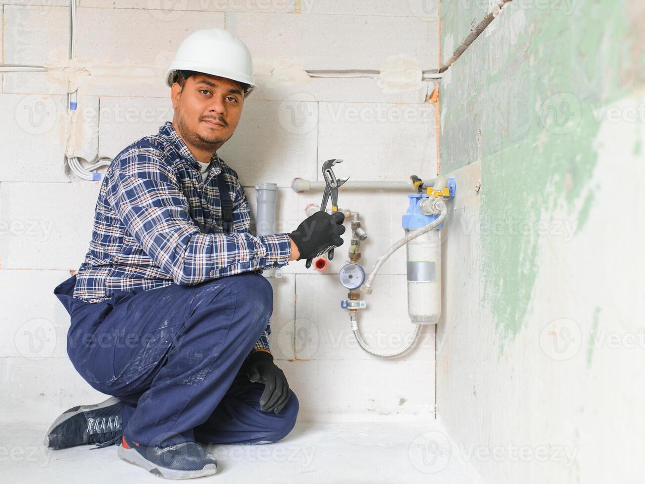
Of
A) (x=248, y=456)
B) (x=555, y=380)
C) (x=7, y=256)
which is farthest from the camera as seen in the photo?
(x=7, y=256)

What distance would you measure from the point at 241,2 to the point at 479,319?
57.7 inches

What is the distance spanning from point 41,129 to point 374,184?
1.26 metres

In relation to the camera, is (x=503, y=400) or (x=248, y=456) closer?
(x=503, y=400)

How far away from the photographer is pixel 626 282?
933 mm

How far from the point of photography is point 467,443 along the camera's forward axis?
1782mm

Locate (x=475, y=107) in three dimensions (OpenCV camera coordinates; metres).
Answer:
(0.47, -0.41, 1.75)

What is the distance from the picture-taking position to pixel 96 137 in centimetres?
218

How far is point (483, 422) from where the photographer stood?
162cm

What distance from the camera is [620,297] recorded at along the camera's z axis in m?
0.95

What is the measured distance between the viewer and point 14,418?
2.15m

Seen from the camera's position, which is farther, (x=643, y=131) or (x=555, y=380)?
(x=555, y=380)

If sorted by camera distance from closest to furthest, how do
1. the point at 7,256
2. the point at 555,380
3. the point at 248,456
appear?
the point at 555,380
the point at 248,456
the point at 7,256

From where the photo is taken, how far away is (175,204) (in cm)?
171

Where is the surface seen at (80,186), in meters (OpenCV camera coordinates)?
(-0.91, -0.21, 2.18)

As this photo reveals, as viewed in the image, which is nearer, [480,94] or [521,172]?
[521,172]

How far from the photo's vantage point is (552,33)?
1210 millimetres

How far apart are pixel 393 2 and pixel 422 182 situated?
29.1 inches

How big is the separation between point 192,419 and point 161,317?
31 centimetres

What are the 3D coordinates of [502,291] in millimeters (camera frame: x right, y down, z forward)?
(464, 128, 1476)

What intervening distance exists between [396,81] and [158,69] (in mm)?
898

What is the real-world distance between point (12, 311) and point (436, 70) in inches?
72.3

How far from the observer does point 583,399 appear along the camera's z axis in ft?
3.50
